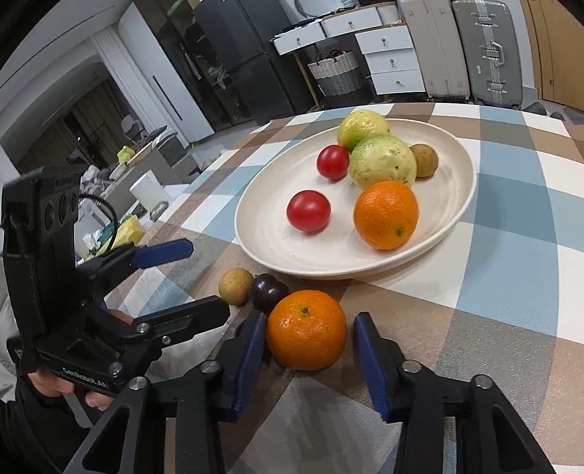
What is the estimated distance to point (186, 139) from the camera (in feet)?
11.306

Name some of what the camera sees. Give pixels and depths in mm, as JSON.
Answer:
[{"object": "cream plate", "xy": [264, 230], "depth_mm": 222}, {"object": "small brown fruit", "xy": [423, 160], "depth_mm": 176}, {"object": "dark plum", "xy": [267, 293], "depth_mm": 149}, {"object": "tan round fruit", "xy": [236, 286], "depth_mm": 169}]

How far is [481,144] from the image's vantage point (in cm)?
19.6

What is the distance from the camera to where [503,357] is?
0.081m

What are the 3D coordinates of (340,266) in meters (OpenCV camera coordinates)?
(0.032, 0.020, 0.166)

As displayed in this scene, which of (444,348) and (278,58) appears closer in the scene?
(444,348)

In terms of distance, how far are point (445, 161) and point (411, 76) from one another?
1.674 meters

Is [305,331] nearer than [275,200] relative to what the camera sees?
Yes

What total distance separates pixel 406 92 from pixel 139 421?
1953 millimetres

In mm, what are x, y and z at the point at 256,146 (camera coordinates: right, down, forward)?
(-66, -169, 442)

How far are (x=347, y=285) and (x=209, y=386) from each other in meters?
0.113

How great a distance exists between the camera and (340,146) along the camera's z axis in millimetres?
226

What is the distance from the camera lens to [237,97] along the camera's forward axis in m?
2.399

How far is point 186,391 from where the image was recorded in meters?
0.061

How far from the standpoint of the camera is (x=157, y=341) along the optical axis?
4.15 inches

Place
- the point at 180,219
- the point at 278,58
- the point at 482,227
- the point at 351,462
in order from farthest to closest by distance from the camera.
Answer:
the point at 278,58
the point at 180,219
the point at 482,227
the point at 351,462

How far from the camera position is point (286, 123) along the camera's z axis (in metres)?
0.476

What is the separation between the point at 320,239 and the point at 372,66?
5.928 ft
